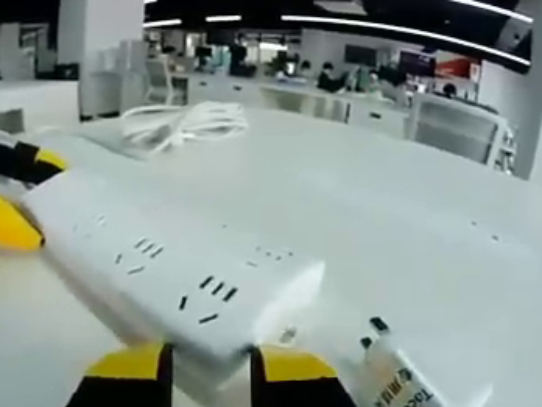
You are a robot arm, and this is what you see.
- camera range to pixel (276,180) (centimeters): 38
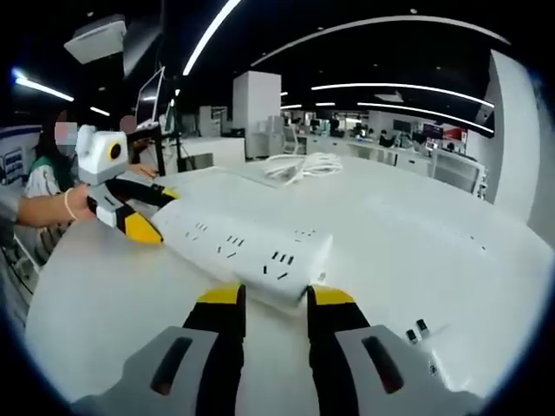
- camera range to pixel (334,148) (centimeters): 246
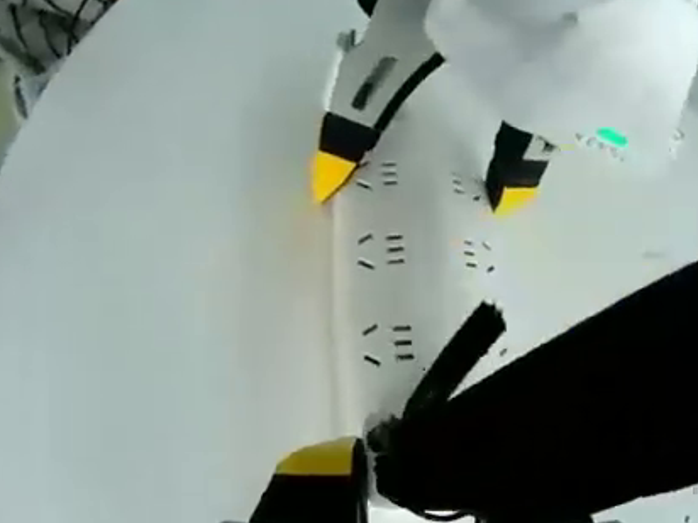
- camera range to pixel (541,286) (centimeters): 21
